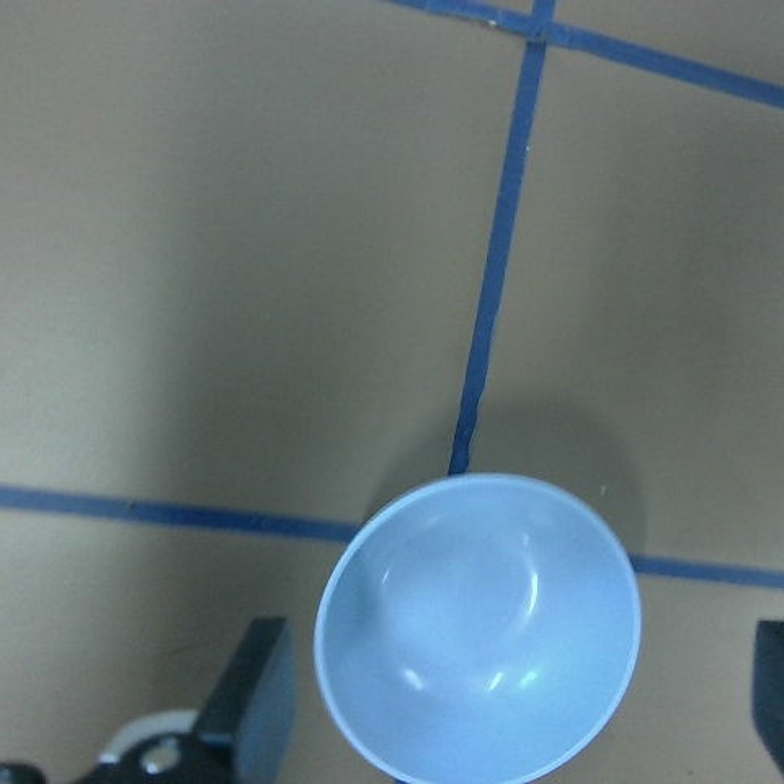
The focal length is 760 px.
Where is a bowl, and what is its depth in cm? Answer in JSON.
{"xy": [481, 616], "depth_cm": 35.4}
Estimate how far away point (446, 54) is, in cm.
32.5
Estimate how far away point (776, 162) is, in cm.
36.1
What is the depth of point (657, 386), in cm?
36.5
